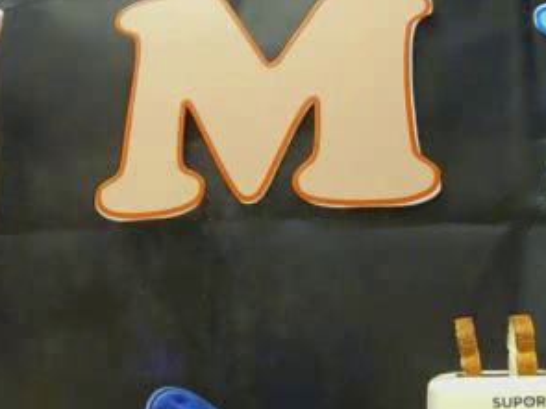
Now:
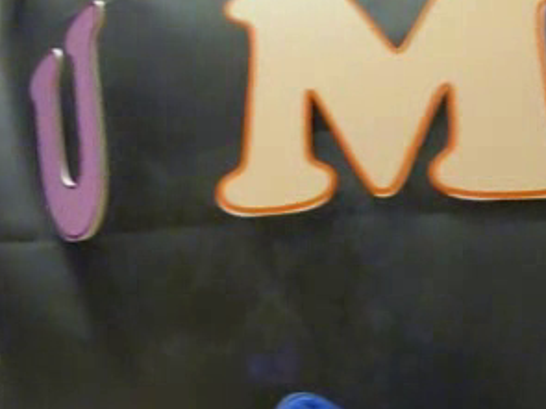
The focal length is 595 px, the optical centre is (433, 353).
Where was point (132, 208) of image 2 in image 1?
[15, 210]
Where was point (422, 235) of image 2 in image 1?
[284, 240]
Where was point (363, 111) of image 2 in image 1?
[234, 122]
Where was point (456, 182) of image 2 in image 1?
[315, 190]
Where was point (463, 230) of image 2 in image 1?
[322, 235]
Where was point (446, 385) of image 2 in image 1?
[304, 380]
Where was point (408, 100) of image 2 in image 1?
[276, 112]
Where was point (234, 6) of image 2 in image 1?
[124, 17]
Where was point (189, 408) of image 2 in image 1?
[68, 403]
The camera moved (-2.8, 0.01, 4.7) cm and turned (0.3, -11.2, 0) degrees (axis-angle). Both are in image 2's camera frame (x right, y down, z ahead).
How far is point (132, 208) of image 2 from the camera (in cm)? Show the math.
In image 1: (15, 210)
Lens distortion: too large to triangulate
Estimated depth: about 63.1 cm
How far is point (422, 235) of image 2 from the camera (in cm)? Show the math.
In image 1: (284, 240)
Lens distortion: too large to triangulate
Estimated depth: about 60.0 cm
